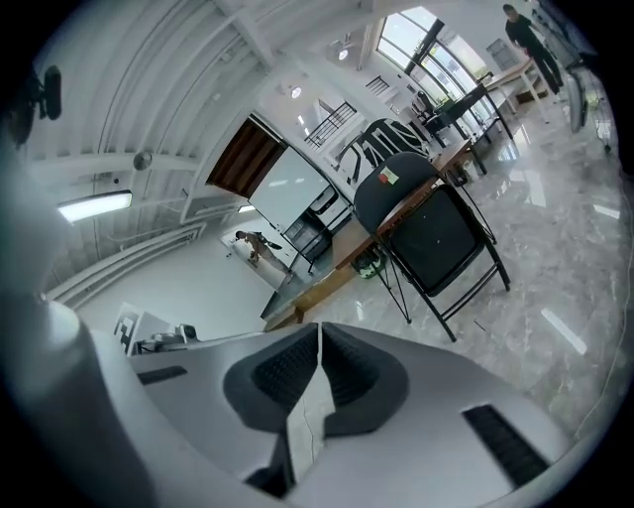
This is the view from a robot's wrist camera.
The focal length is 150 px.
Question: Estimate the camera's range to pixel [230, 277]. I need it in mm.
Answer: about 3041 mm

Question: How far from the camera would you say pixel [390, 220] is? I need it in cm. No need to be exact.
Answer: about 65 cm

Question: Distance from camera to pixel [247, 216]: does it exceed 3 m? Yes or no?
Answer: yes

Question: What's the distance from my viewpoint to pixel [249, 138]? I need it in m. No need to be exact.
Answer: about 2.05 m

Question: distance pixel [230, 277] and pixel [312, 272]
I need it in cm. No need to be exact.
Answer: about 189 cm

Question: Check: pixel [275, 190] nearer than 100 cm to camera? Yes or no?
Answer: no

